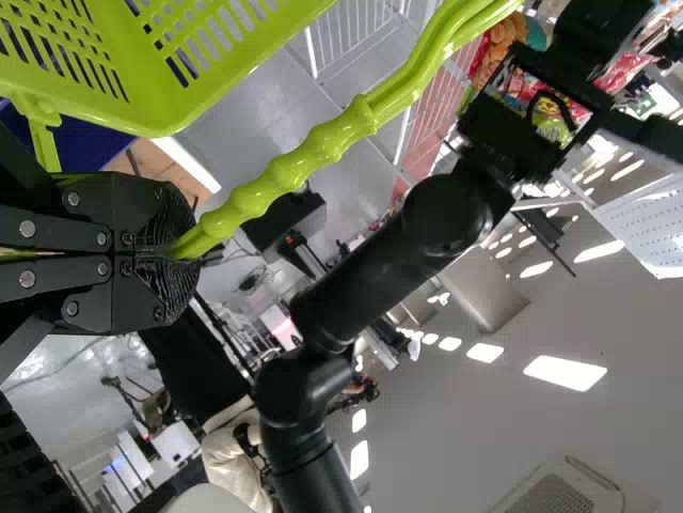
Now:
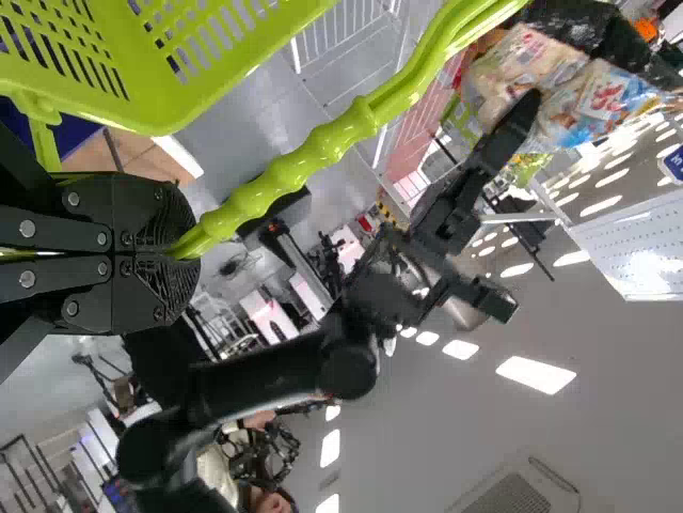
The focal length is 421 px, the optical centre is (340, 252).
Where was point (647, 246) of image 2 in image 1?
[677, 218]
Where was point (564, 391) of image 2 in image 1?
[595, 388]
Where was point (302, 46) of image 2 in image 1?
[318, 51]
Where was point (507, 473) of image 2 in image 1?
[544, 474]
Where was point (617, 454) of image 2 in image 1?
[658, 449]
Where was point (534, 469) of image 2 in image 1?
[571, 469]
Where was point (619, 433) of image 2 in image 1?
[658, 427]
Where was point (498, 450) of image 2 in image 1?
[533, 451]
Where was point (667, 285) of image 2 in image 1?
out of view
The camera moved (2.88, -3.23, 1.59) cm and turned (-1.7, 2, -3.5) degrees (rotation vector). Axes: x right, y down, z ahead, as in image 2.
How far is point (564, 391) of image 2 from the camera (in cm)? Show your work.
In image 1: (595, 388)
Lens distortion: small
Corrected for the turn = (595, 388) rotated by (1.7, -2, 3.5) degrees = (565, 386)
Shift in y = 386 − 391 = -5 px, too small to triangulate
Estimated depth ≈ 326.4 cm
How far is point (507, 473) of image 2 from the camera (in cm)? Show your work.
In image 1: (544, 474)
Lens distortion: small
Corrected for the turn = (544, 474) rotated by (1.7, -2, 3.5) degrees = (510, 466)
Shift in y = 466 − 473 = -7 px, too small to triangulate
Estimated depth ≈ 277.7 cm
